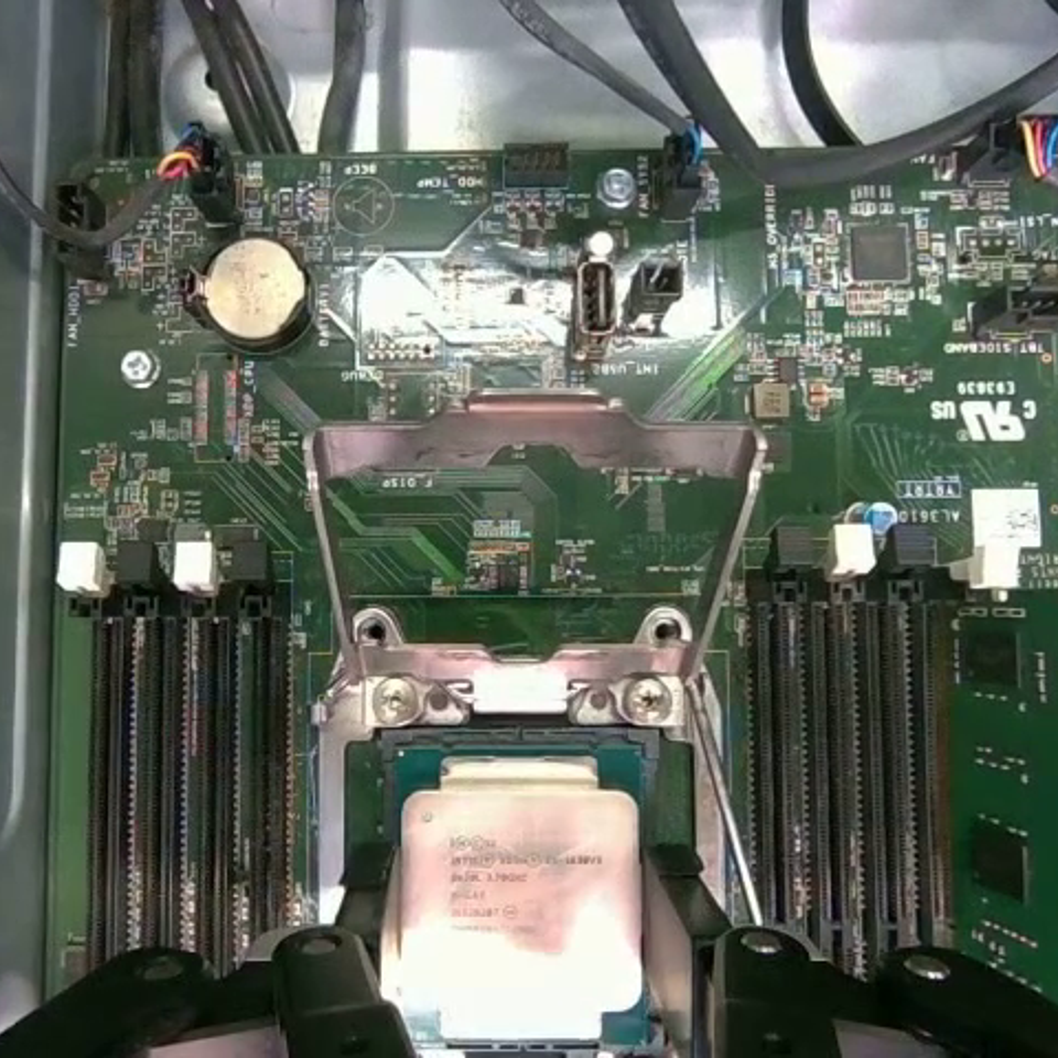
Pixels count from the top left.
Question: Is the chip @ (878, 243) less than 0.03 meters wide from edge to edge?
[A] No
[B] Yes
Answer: B

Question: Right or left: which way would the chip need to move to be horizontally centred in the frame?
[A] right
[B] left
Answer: B

